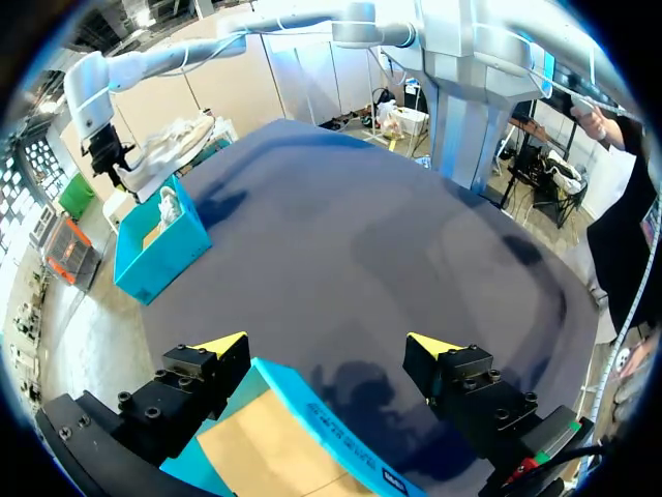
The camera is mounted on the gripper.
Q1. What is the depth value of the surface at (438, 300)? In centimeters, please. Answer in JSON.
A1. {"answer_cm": 37.9}

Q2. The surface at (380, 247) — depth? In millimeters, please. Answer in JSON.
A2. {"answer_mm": 468}

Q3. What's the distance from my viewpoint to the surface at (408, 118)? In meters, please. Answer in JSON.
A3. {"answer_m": 1.989}

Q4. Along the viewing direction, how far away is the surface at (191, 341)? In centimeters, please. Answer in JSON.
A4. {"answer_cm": 40.4}

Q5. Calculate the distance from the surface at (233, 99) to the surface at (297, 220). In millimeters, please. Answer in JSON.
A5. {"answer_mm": 1998}

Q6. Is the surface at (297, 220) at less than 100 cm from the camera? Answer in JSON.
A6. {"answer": true}

